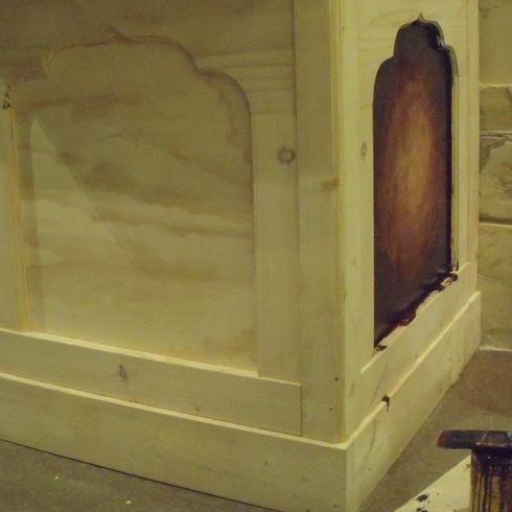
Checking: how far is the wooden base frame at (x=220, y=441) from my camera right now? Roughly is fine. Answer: About 2.2 metres
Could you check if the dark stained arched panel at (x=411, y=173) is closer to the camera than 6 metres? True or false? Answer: True
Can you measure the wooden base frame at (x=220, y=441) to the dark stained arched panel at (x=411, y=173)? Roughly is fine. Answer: About 0.6 metres
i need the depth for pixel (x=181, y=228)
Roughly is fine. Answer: About 2.2 metres
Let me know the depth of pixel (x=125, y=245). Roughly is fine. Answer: About 2.3 metres
